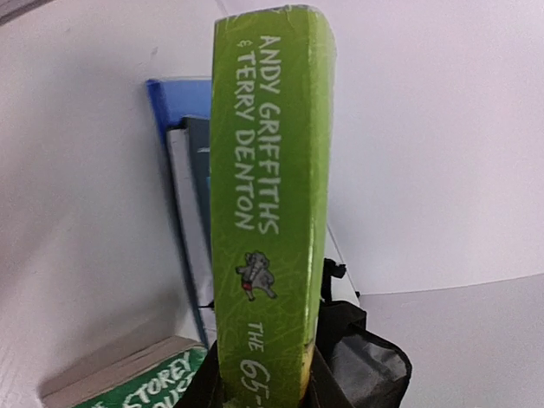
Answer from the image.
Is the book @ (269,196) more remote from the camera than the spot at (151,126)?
no

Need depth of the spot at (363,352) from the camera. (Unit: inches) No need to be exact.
around 18 in

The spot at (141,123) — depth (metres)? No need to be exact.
around 0.23 m

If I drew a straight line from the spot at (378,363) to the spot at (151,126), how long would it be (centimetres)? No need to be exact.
around 50 cm

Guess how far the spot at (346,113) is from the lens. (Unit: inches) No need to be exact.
around 21 in

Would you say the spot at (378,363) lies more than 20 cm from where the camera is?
yes

